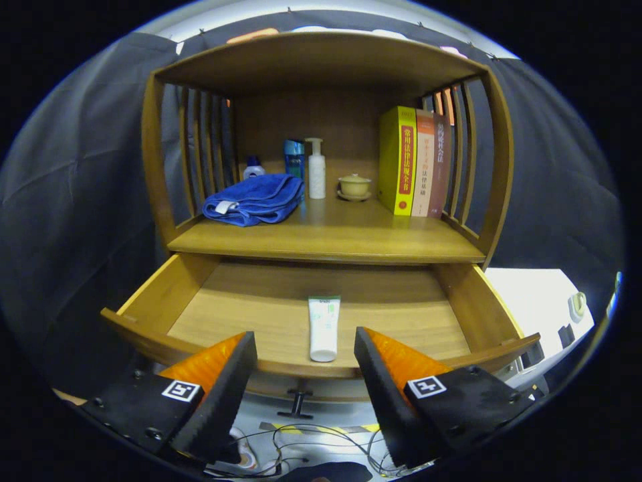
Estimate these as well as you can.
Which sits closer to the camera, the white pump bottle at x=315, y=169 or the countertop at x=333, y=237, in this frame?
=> The countertop.
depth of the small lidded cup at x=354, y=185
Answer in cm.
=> It's 54.7 centimeters away.
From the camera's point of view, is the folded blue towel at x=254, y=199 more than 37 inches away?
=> No
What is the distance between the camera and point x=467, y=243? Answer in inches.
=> The depth is 13.5 inches.
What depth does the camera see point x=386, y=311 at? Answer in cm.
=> It's roughly 35.0 centimeters from the lens.
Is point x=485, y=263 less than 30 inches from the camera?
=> Yes
